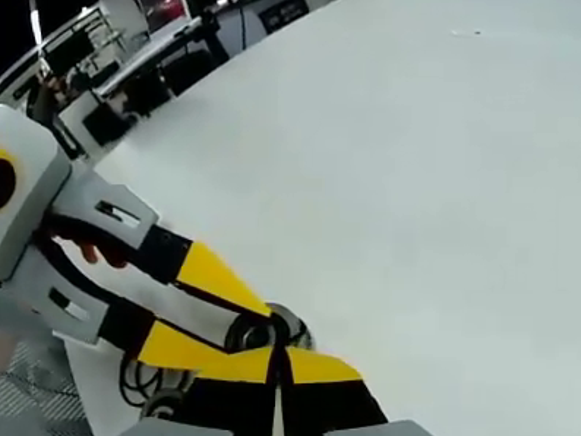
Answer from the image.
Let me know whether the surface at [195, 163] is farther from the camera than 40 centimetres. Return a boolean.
false
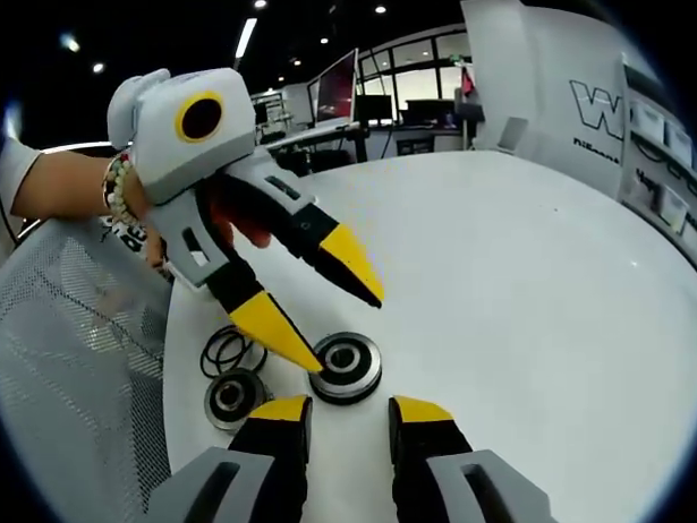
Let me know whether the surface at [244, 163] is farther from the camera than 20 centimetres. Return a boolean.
false
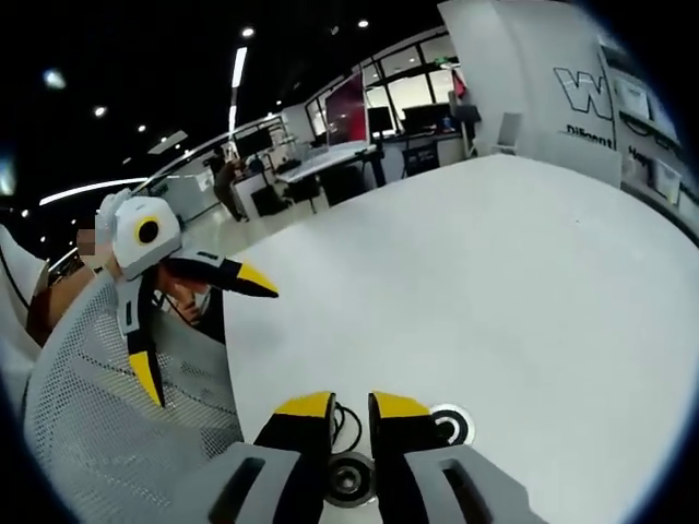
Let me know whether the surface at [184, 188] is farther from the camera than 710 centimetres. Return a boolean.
false
